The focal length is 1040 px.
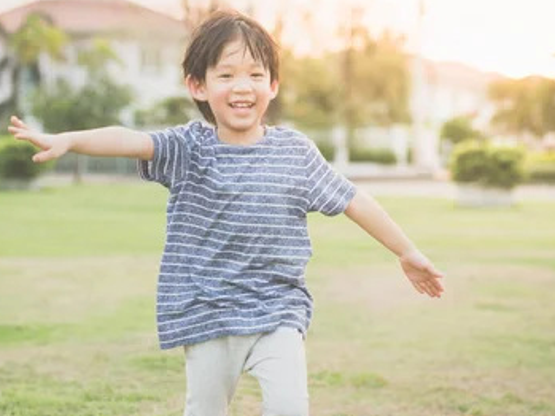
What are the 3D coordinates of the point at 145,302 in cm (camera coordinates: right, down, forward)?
(-94, 67, 739)

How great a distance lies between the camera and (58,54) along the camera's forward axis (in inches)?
1443

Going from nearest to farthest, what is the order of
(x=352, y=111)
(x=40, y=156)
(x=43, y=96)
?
(x=40, y=156), (x=43, y=96), (x=352, y=111)

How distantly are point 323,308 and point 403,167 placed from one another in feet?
114

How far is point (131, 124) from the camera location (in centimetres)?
3738

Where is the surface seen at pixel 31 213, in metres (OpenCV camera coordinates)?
(-3.96, 0.09, 16.59)

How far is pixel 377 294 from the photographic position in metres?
8.04

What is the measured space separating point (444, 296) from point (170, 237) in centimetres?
534

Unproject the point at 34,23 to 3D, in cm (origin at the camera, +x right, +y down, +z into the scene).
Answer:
(-854, -651, 3624)

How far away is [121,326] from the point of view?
20.8 ft

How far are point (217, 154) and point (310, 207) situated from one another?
308mm

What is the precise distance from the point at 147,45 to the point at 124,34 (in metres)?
1.45

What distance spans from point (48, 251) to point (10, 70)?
32019 mm

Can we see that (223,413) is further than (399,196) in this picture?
No

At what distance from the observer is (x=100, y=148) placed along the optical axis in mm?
2713

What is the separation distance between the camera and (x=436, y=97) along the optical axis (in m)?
79.4

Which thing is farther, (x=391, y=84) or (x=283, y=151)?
(x=391, y=84)

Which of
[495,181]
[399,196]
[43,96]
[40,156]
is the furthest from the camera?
[43,96]

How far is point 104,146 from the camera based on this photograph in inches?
107

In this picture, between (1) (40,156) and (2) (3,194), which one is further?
(2) (3,194)

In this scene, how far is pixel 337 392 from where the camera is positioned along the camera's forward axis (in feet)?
15.3

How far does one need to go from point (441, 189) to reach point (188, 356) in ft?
86.2

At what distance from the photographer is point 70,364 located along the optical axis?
5165mm
